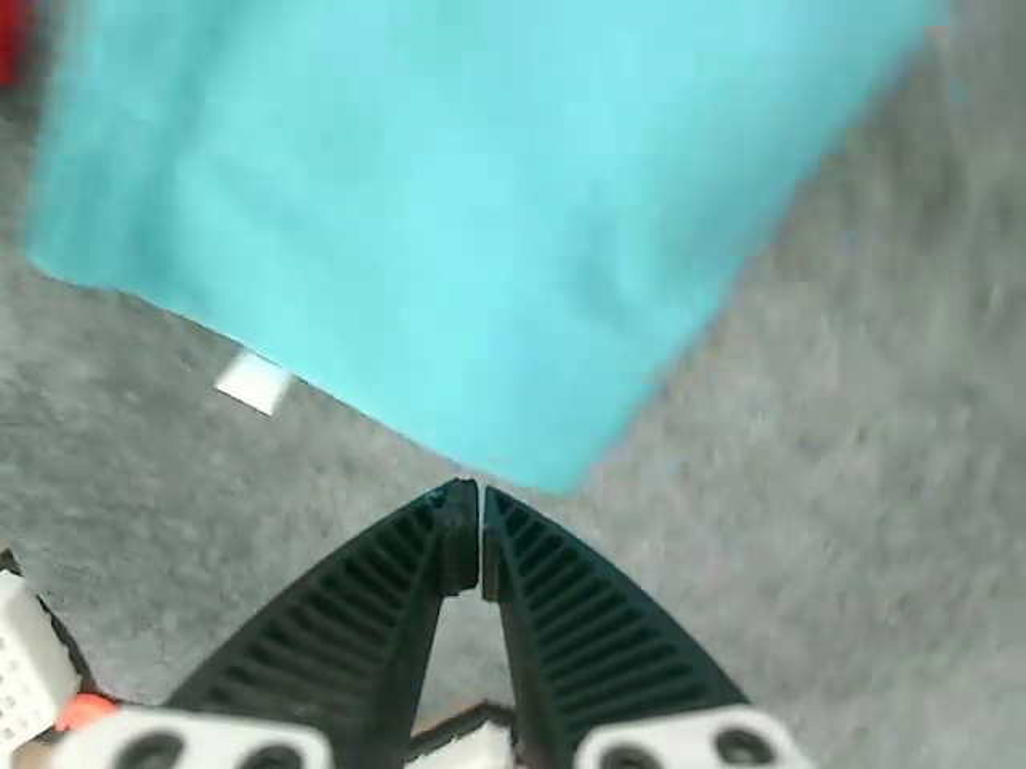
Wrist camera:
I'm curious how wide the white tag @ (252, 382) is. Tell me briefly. The true width of the white tag @ (252, 382) is 1.8 cm.
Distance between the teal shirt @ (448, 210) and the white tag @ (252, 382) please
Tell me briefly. The real-world distance between the teal shirt @ (448, 210) and the white tag @ (252, 382) is approximately 7.8 cm.
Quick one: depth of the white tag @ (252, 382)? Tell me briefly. The white tag @ (252, 382) sits 21.4 cm from the camera.
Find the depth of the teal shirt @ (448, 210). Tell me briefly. Looking through the camera, the teal shirt @ (448, 210) is about 19.3 cm away.
